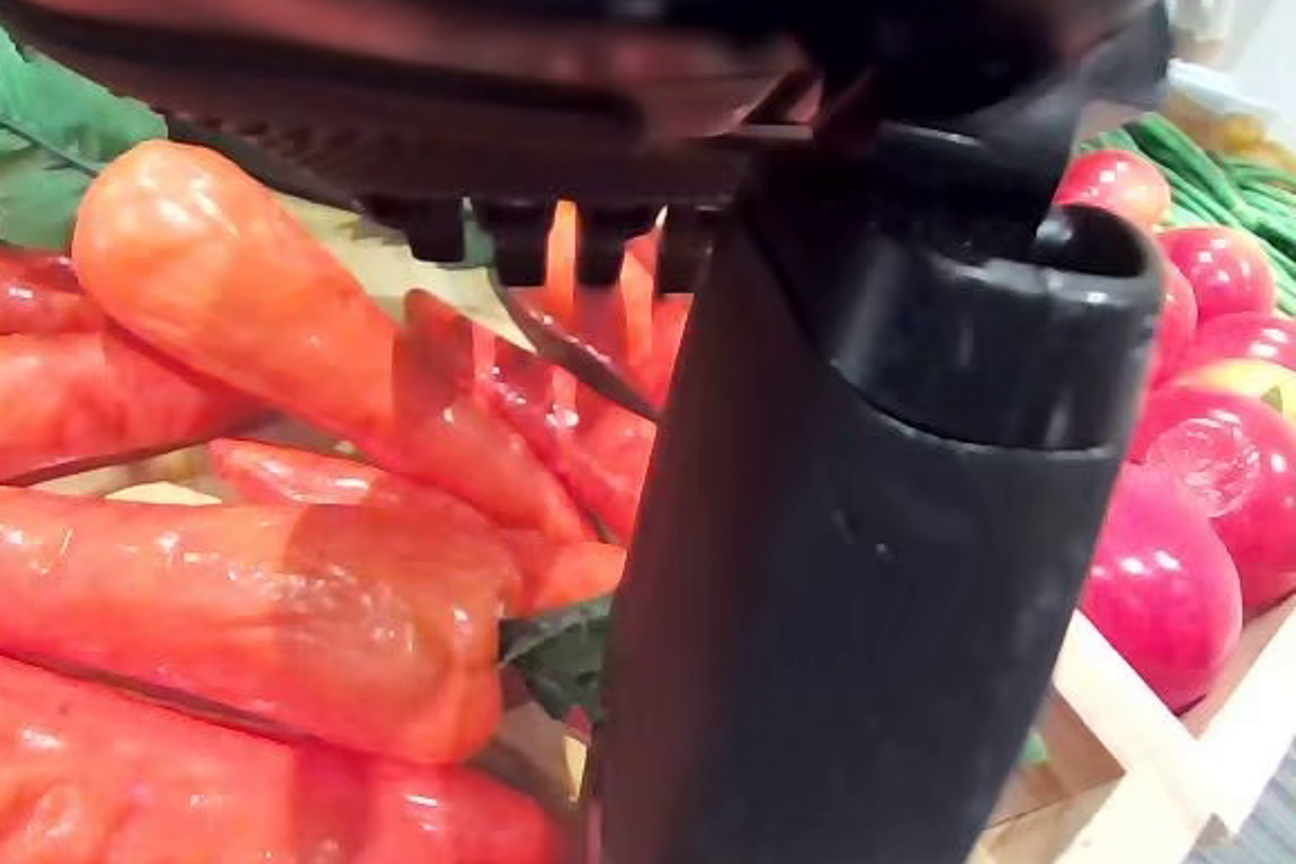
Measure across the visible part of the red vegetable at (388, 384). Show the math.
Actual span ≈ 12.8 cm
Endpoints: (93, 187), (575, 509)
Span in the image = √((575 − 93)² + (509 − 187)²) = 580 px
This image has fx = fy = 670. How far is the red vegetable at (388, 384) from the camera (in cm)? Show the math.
Distance from the camera = focal length × actual span / span in the image = 670 × 12.8 / 580 = 14.8 cm
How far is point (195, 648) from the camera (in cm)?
11.2
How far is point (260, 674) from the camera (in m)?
0.112
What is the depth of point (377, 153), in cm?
6.3
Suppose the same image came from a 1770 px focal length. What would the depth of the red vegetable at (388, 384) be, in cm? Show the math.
Distance from the camera = focal length × actual span / span in the image = 1770 × 12.8 / 580 = 39.1 cm
